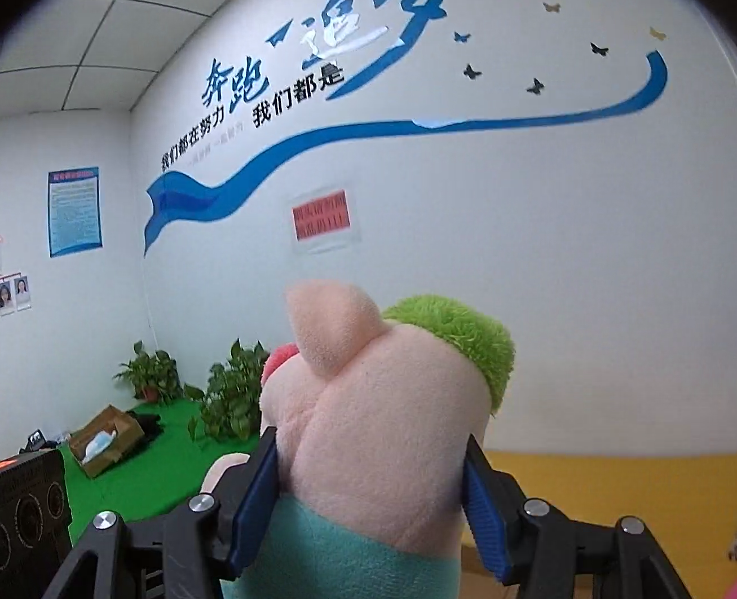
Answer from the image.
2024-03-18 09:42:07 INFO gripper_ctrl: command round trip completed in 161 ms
Q: In this picture, how far from the camera is the green tuft seen at (457,338)?
A: ~11.8 cm
Q: Give me the direct distance from the green tuft seen at (457,338) to the point at (622,408).
A: ~89.6 cm
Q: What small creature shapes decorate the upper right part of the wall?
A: Small butterflies
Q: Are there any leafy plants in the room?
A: Yes, there are leafy green plants near the corner of the room.
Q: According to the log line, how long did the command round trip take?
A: 161 ms
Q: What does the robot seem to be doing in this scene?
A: It seems to be gripping a plush toy between its two fingers.
Q: Which object has the greater depth, the point at (558,97) or the point at (256,392)?
A: the point at (256,392)
Q: Which has the lower depth value, the point at (420,567) or the point at (278,384)?
A: the point at (420,567)
